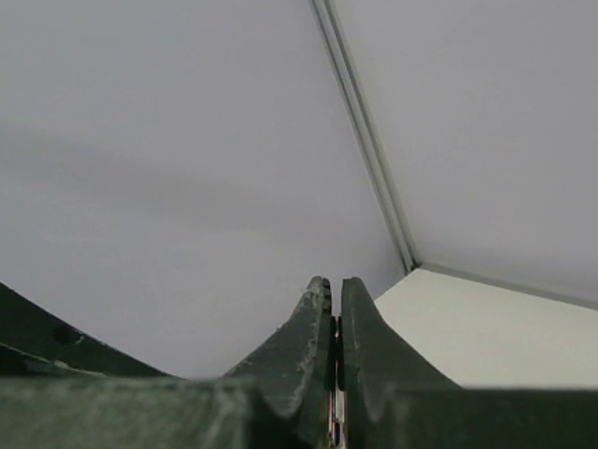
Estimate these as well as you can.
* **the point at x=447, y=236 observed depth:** 94.0 centimeters
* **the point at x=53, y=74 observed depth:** 71.5 centimeters
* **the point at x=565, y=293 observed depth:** 76.9 centimeters
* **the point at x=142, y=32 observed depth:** 76.6 centimeters
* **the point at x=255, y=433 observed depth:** 3.7 centimeters
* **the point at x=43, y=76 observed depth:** 71.0 centimeters
